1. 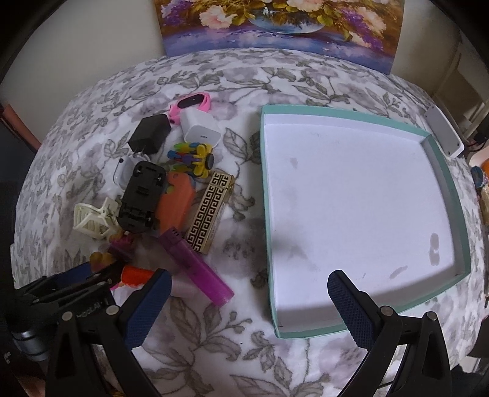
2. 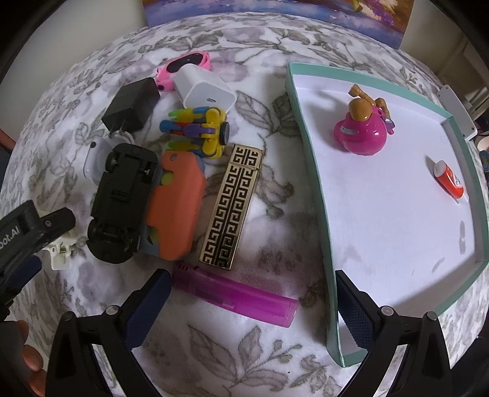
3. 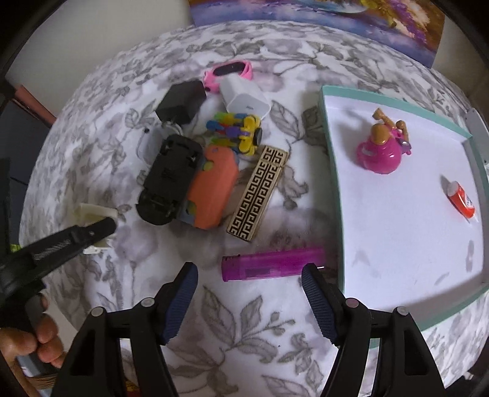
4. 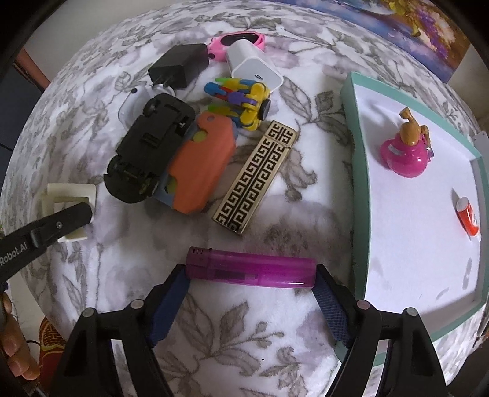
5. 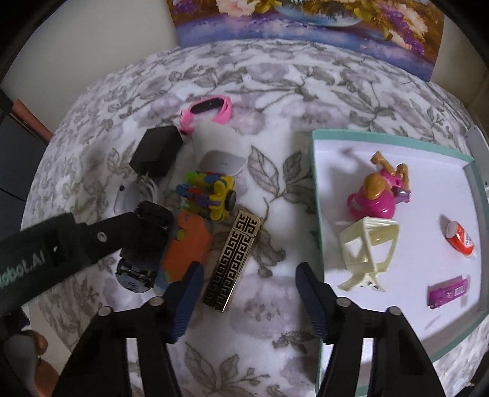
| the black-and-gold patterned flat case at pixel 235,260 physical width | 0.020 meters |
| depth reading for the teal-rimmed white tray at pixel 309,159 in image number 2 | 0.114 meters |
